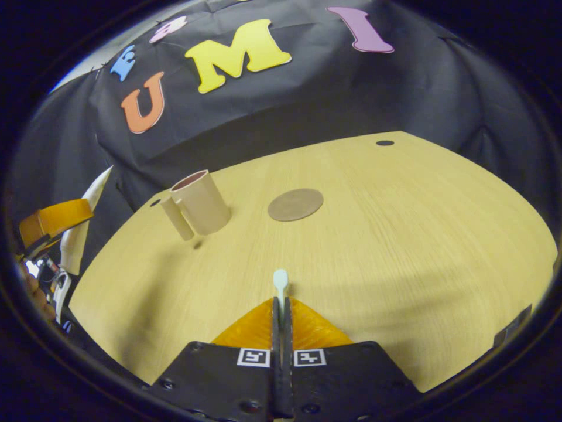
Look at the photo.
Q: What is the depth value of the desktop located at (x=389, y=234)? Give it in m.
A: 0.176
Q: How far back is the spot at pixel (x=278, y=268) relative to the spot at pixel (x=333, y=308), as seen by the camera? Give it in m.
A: 0.056
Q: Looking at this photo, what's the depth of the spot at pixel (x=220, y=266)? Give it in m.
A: 0.208
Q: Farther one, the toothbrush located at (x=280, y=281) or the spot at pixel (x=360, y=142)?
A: spot at pixel (x=360, y=142)
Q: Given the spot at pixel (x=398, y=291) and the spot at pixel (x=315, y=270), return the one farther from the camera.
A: spot at pixel (x=315, y=270)
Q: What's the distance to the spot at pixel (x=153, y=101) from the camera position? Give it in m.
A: 0.534
